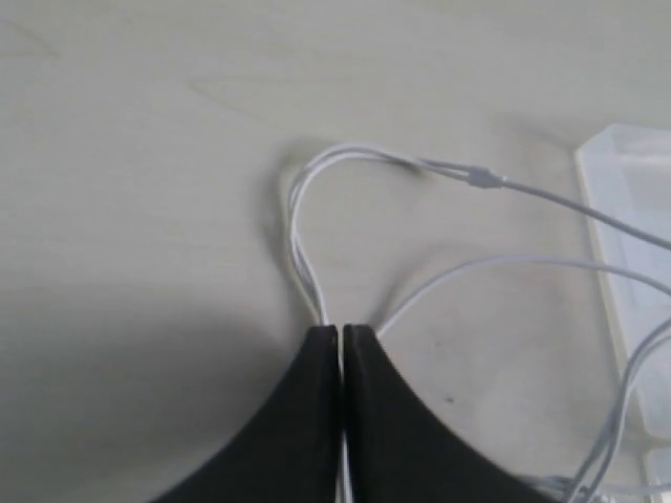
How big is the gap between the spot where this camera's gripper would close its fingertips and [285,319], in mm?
17

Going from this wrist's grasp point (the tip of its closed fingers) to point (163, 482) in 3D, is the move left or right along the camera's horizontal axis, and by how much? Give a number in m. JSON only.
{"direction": "left", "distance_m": 0.037}

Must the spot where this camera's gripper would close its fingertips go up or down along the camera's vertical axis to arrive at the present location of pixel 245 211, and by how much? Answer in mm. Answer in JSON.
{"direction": "up", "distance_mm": 36}

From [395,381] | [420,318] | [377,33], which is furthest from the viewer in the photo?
[377,33]

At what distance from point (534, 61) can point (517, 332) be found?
0.298ft

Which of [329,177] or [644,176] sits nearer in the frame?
[329,177]

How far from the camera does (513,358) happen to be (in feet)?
0.459

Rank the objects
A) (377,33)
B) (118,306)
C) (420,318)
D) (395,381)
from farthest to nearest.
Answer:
(377,33) > (420,318) > (118,306) > (395,381)

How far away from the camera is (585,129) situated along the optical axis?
171 millimetres

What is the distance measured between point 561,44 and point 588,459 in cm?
13.1

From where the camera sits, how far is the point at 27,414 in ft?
0.341

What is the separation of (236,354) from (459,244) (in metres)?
0.068

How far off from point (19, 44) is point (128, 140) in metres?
0.034

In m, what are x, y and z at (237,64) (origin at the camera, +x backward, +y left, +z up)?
(-0.139, 0.026, 0.044)

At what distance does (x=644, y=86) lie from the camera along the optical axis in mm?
184

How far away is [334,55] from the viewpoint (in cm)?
15.0

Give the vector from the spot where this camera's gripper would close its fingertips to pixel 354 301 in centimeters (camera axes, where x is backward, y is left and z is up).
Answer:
(-1.1, -0.4, 1.3)

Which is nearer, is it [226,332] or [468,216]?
[226,332]

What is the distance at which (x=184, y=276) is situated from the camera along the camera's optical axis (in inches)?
4.73

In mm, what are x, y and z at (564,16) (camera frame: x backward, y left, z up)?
(-183, -81, 74)

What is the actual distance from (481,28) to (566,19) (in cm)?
3.7

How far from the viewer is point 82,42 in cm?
12.8

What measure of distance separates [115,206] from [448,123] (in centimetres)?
9.6

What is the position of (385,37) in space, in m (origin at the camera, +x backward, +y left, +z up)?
(-0.157, -0.016, 0.058)

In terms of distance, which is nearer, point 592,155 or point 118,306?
point 118,306

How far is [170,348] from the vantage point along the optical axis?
0.377ft

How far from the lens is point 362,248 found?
0.135 metres
